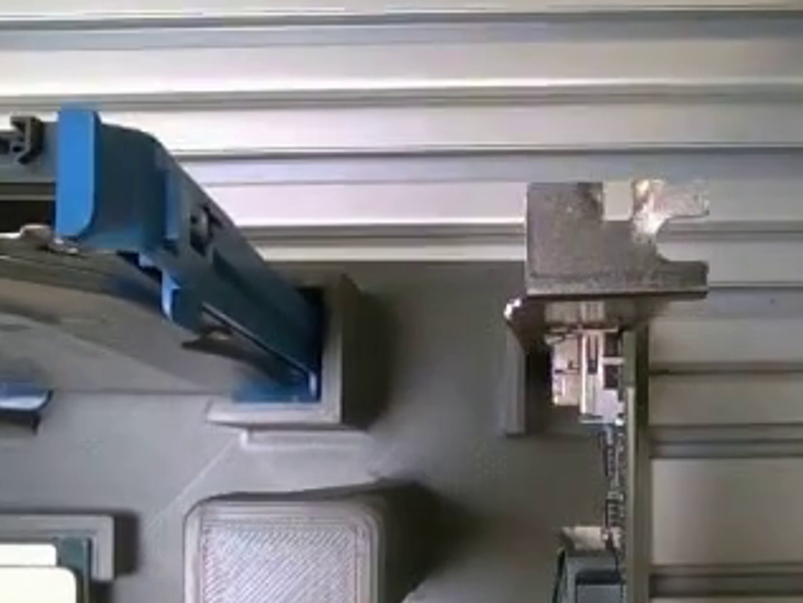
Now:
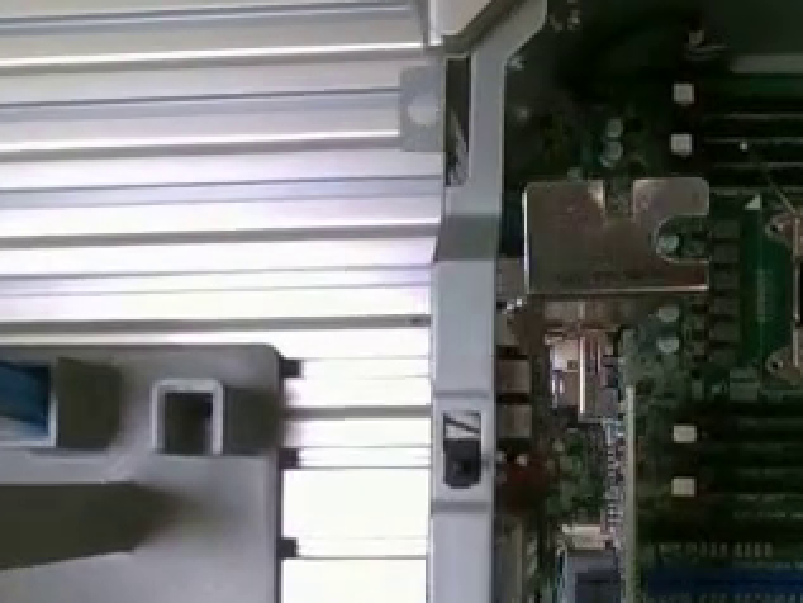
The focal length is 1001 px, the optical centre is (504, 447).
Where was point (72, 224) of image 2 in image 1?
[303, 73]
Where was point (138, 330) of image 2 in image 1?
[414, 241]
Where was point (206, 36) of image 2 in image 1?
out of view
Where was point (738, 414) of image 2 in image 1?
out of view
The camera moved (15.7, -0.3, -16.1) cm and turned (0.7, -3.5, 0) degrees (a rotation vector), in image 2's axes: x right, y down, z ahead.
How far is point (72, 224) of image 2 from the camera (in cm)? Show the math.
In image 1: (303, 73)
Lens distortion: small
Corrected for the turn = (303, 73) rotated by (-0.7, 3.5, 0) degrees = (367, 91)
Parallax in x = 367 - 72 = 295 px
Pixels from centre = 367 - 504 = -137 px
Depth = (focal length × move right - pixels from centre × move ahead) / parallax = (1001 × 15.7 - (-137) × (-16.1)) / 295 = (15715.7 - 2205.7) / 295 = 13510 / 295 = 45.8 cm
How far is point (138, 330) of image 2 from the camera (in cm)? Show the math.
In image 1: (414, 241)
Lens distortion: small
Corrected for the turn = (414, 241) rotated by (-0.7, 3.5, 0) degrees = (476, 254)
Parallax in x = 476 - 138 = 338 px
Pixels from centre = 476 - 504 = -28 px
Depth = (focal length × move right - pixels from centre × move ahead) / parallax = (1001 × 15.7 - (-28) × (-16.1)) / 338 = (15715.7 - 450.8) / 338 = 15264.9 / 338 = 45.2 cm
